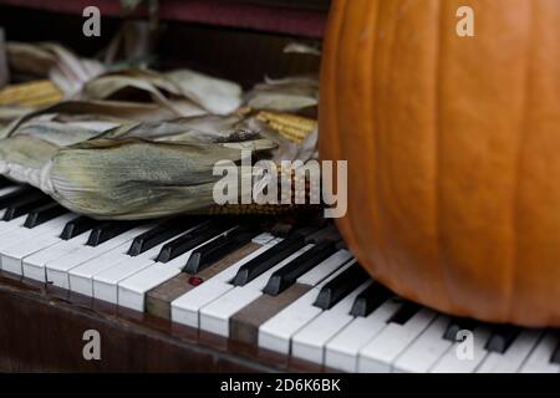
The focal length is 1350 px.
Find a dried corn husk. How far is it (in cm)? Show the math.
Position in the image: (141, 175)
Endpoints: (51, 188), (273, 146)
Span in pixels = √((273 - 51)² + (188 - 146)²) = 226 px
Real span ≈ 16.9 cm
Depth = focal length · real span / span in pixels = 1350 · 16.9 / 226 = 101.0 cm
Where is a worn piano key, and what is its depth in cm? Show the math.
Position in the image: (186, 280)
Endpoints: (146, 307), (271, 235)
Span in pixels = √((271 - 146)² + (307 - 235)²) = 144 px
Real span ≈ 9.9 cm
Depth = focal length · real span / span in pixels = 1350 · 9.9 / 144 = 92.8 cm
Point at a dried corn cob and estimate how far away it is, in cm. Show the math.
Position in the image: (288, 124)
Endpoints: (256, 115), (311, 131)
Span in pixels = √((311 - 256)² + (131 - 115)²) = 57 px
Real span ≈ 4.8 cm
Depth = focal length · real span / span in pixels = 1350 · 4.8 / 57 = 113.7 cm
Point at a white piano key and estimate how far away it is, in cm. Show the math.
Position in the image: (159, 276)
Endpoints: (118, 296), (266, 233)
Span in pixels = √((266 - 118)² + (296 - 233)²) = 161 px
Real span ≈ 11.2 cm
Depth = focal length · real span / span in pixels = 1350 · 11.2 / 161 = 93.9 cm
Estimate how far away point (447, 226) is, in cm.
85.3
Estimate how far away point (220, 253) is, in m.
0.987
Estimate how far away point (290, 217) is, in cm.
105.0
